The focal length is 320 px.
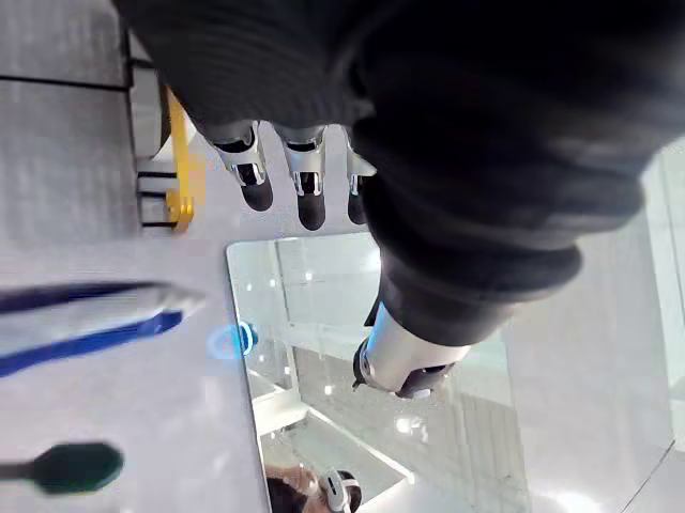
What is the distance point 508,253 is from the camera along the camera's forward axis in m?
0.101

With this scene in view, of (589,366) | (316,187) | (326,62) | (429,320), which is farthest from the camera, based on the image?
(589,366)

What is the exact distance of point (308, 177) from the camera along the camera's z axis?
20.1 centimetres

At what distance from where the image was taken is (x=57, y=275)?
0.324 meters

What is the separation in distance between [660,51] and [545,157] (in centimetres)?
1.9

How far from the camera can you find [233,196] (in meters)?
0.424

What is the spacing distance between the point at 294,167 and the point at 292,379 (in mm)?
367

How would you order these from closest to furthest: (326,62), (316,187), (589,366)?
(326,62) < (316,187) < (589,366)

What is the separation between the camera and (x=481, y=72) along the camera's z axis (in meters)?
0.051

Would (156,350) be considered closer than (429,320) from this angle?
No

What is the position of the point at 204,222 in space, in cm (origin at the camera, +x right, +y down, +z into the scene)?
(-18.7, -5.6, 40.3)

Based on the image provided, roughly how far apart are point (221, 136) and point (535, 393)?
3.254 feet

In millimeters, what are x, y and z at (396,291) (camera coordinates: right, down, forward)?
(20, 11, 148)

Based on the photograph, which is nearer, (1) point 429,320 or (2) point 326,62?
(2) point 326,62

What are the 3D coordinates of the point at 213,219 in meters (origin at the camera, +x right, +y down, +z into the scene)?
(-0.179, -0.061, 0.409)

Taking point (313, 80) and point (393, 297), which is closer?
point (313, 80)

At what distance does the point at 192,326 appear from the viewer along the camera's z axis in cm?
39.5

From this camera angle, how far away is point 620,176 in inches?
2.16

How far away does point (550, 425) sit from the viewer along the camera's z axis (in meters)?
0.870

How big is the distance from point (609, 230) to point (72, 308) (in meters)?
0.434

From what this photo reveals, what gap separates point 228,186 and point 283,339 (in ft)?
0.738

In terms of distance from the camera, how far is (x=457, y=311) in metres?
0.136

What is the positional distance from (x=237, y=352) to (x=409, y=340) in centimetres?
32.2
